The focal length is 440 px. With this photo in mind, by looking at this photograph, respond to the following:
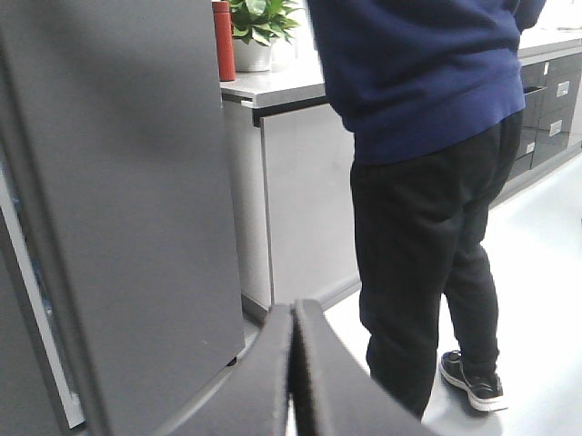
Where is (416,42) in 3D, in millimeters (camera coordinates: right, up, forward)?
(166, 226, 609)

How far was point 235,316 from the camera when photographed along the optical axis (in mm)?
1201

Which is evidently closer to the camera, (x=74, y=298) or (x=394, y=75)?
(x=394, y=75)

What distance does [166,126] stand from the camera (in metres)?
0.899

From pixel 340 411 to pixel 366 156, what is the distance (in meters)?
0.662

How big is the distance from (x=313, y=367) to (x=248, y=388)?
0.044 ft

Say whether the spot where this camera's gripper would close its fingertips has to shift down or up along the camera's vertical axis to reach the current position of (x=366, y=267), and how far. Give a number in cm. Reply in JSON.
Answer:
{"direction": "down", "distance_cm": 7.3}

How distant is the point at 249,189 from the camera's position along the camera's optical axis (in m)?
1.255

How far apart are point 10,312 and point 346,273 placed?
1.096 m

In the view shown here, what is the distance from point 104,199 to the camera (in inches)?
33.11

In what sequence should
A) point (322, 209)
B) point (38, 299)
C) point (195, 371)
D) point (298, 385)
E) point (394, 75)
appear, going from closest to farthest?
point (298, 385) → point (394, 75) → point (38, 299) → point (195, 371) → point (322, 209)

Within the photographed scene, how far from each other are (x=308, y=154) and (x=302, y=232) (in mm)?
248

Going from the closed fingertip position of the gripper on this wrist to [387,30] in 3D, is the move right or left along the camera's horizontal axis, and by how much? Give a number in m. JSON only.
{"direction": "right", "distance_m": 0.126}

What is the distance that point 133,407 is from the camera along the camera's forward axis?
3.387 feet

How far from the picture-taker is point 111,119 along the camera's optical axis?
811 millimetres

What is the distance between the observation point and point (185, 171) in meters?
0.963

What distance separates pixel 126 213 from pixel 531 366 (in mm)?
1199

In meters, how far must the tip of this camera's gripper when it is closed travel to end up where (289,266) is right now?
1.292

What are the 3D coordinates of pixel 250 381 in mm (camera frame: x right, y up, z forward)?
(-8, -30, 77)

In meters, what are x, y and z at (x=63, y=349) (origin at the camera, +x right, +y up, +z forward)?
(-0.465, -0.283, 0.903)

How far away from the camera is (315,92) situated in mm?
1189

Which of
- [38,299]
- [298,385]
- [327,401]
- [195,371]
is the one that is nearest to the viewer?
[327,401]

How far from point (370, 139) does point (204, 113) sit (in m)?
0.423

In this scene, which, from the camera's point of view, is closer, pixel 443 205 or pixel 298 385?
pixel 298 385

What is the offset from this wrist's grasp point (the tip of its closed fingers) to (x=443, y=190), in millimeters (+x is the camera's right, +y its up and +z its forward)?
(224, 59, 557)

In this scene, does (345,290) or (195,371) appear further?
(345,290)

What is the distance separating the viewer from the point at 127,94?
32.27 inches
